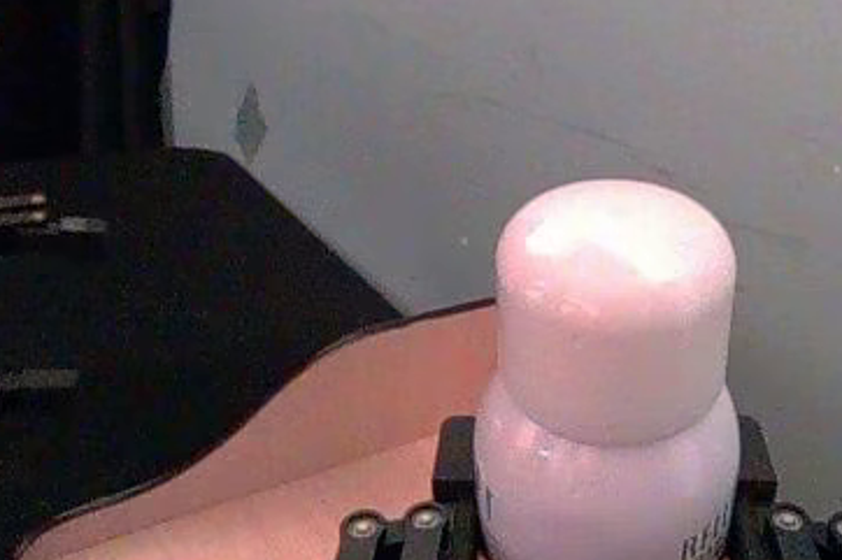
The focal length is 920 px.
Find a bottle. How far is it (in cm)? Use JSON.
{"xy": [605, 424], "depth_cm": 12.4}
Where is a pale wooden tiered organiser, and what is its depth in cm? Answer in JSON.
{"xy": [338, 442], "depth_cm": 34.3}
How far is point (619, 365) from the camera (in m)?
0.120
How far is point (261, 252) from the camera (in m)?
0.684
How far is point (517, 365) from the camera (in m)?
0.129
